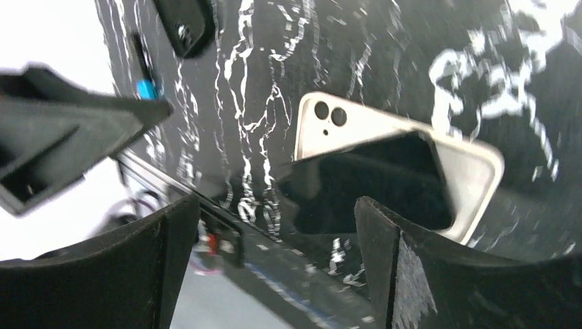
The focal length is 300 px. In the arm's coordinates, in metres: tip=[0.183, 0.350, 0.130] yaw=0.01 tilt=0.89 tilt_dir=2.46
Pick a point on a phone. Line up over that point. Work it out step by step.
Phone: pixel (386, 169)
Where the gripper would land: (368, 159)
Offset right in the image ≈ 0.014 m
Offset up in the image ≈ -0.005 m
Image right, in the arm's axes = (cos(yaw), sin(yaw)) = (cos(0.01), sin(0.01)) = (1.000, 0.010)
Image up, in the arm's axes = (-sin(yaw), cos(yaw)) = (-0.010, 1.000)
Move = offset right * image right + offset up * image up = 0.014 * (1.000, 0.010) + (-0.005) * (-0.010, 1.000) = (0.014, -0.005) m
Target = tip + move = (0.183, 0.350) + (0.014, -0.005) = (0.197, 0.345) m
Distance to move = sqrt(0.014^2 + (-0.005)^2) = 0.015 m
Lined up already (within 0.02 m)? 0.015 < 0.02, so yes
